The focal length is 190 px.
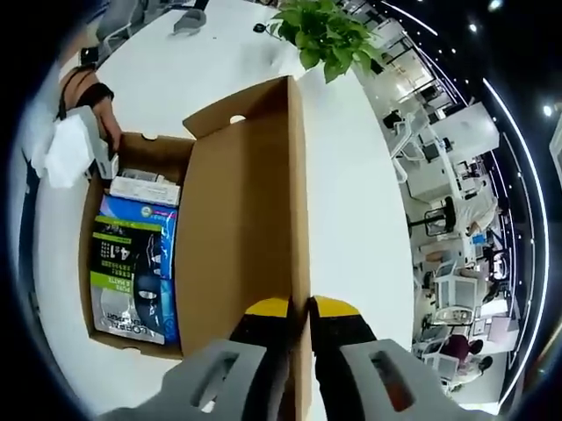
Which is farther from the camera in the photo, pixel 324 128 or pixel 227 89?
pixel 324 128

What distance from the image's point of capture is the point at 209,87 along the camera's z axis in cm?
34.5

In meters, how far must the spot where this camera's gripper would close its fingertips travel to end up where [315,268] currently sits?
0.261

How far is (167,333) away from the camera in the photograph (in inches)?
6.49

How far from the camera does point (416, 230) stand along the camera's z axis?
7.513ft

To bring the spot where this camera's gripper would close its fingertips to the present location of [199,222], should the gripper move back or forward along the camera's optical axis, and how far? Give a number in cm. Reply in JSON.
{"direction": "forward", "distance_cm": 5.4}

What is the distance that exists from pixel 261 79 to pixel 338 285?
60.2 cm

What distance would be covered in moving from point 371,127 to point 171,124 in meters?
0.773

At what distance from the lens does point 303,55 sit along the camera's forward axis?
376 mm

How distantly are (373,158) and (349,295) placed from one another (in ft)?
1.643

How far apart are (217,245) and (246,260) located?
0.037 m

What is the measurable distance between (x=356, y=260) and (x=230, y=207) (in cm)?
37.9

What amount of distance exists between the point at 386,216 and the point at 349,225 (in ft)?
0.695

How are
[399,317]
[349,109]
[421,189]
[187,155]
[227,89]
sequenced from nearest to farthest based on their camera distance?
[187,155] < [227,89] < [399,317] < [349,109] < [421,189]

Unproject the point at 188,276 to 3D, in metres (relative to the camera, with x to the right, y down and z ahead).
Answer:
(-0.113, 0.068, 0.169)

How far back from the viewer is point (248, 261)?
0.487 feet

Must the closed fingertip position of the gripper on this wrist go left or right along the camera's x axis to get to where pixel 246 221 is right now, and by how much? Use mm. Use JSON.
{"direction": "left", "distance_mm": 52}

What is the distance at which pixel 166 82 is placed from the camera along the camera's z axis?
0.285 metres

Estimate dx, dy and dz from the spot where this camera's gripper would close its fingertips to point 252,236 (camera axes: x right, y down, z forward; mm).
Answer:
(-46, -36, 27)

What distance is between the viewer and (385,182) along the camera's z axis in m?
0.640

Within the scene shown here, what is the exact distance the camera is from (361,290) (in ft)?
1.430

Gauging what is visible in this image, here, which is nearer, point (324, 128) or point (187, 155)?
point (187, 155)

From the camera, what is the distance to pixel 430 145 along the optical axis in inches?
83.79

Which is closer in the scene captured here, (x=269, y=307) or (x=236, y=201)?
(x=269, y=307)

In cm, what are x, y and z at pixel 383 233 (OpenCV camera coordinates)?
(29.2, 6.4, 54.7)

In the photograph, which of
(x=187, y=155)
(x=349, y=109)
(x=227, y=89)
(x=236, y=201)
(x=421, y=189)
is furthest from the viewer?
(x=421, y=189)

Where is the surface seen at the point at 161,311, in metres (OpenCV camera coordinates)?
(-0.170, 0.127, 0.169)
